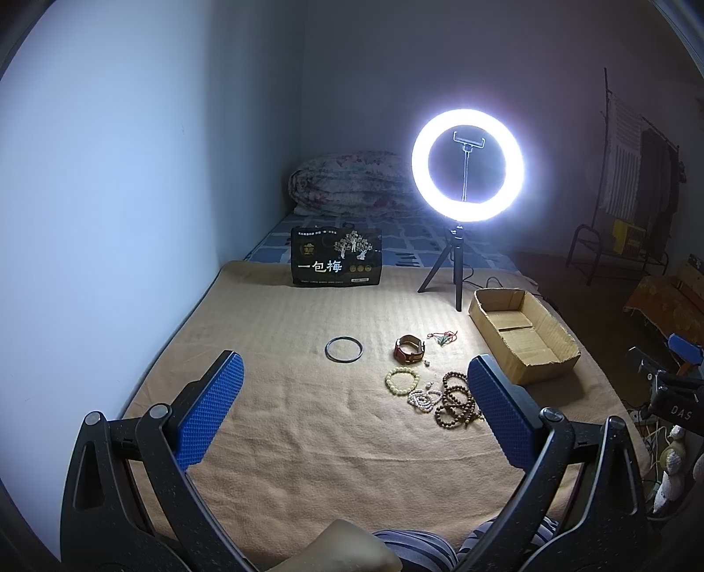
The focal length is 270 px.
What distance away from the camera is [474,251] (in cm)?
101.7

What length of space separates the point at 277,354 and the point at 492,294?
508 mm

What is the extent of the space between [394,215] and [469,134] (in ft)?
2.881

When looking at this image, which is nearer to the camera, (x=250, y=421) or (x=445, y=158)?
(x=250, y=421)

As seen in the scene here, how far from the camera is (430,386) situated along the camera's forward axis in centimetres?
42.7

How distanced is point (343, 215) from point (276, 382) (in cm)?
105.4

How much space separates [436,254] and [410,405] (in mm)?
688

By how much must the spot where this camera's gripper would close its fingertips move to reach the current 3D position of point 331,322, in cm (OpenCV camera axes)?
(-4.5, 6.3, 45.5)

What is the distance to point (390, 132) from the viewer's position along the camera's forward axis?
159.2cm

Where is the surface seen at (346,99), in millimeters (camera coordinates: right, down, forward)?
(-42, -1160, 1491)

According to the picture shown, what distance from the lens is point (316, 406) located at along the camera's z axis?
0.391 m

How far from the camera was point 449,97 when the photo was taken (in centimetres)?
144.4

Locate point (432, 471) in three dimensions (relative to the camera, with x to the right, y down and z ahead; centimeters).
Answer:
(10.8, 26.3, 28.8)

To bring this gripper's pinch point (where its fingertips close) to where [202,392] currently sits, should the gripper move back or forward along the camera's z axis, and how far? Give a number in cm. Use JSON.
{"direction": "back", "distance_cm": 5.2}

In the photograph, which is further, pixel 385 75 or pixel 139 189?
pixel 385 75

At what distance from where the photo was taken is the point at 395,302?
0.664 metres

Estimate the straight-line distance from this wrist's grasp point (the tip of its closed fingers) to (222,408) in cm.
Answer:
6.8

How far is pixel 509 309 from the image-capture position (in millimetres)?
617

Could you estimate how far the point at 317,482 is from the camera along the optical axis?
278 mm

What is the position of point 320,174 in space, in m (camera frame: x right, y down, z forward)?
(-0.162, -0.508, 1.263)

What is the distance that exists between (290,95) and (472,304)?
4.596ft

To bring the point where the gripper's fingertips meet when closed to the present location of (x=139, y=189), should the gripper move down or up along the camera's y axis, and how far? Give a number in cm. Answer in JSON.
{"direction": "up", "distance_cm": 20.2}

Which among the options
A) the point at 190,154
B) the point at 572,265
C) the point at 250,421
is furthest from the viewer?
the point at 572,265

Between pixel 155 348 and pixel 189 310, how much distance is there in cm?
15.4

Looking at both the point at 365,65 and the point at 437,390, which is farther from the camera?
the point at 365,65

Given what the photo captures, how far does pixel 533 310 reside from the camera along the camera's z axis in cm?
55.8

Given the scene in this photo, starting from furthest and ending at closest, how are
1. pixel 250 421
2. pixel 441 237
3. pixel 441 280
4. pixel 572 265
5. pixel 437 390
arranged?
pixel 572 265
pixel 441 237
pixel 441 280
pixel 437 390
pixel 250 421
